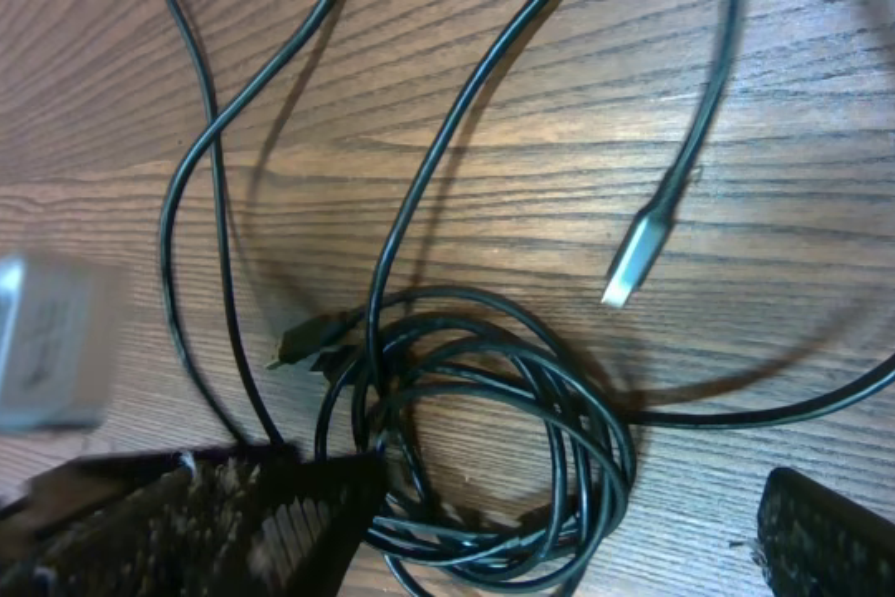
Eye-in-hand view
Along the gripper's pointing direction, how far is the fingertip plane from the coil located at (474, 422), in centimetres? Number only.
9.5
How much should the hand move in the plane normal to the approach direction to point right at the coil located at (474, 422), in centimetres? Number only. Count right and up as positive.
(-1.1, -5.8)
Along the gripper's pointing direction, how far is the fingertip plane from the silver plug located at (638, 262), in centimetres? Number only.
8.3
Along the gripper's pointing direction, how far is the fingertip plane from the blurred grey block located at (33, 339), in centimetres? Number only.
3.7
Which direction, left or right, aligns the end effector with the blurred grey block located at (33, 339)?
left
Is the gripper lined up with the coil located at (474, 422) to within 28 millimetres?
No
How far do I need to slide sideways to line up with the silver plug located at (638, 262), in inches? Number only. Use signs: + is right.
1.6
